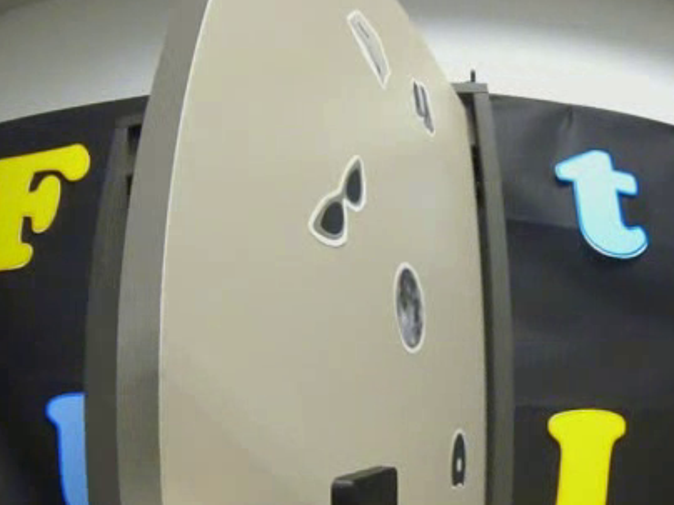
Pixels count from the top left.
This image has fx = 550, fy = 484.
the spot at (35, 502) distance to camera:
21 in
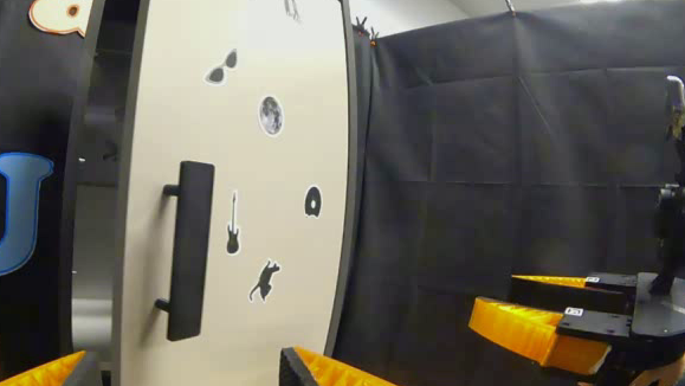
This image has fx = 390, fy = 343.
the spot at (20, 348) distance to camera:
22 in
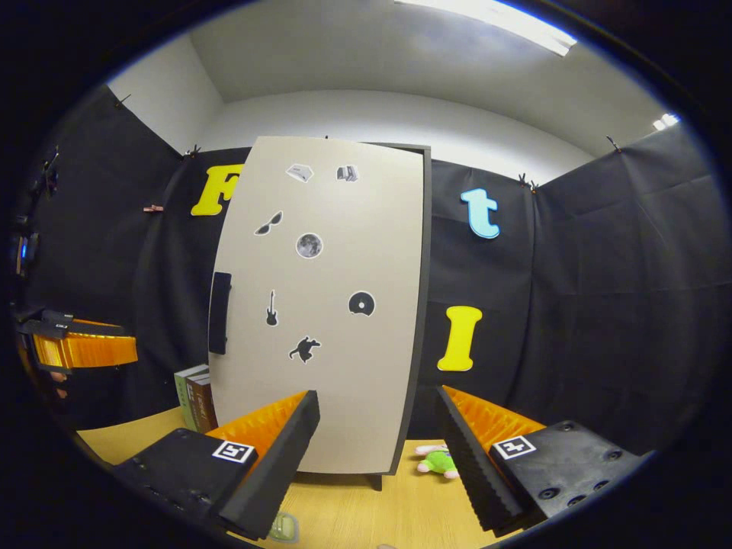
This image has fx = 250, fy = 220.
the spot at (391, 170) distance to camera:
17 in
